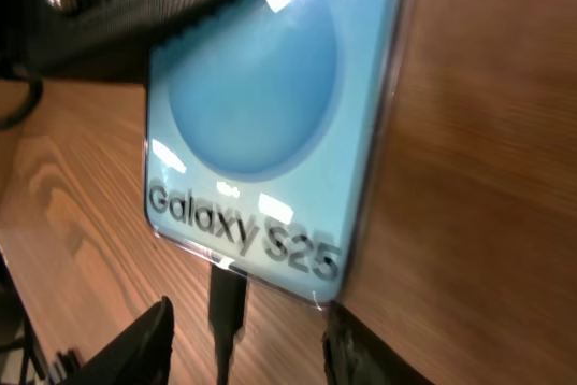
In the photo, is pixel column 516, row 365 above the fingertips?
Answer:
no
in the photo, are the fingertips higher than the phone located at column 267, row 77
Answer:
no
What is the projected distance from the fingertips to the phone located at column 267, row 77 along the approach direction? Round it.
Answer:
0.01 m
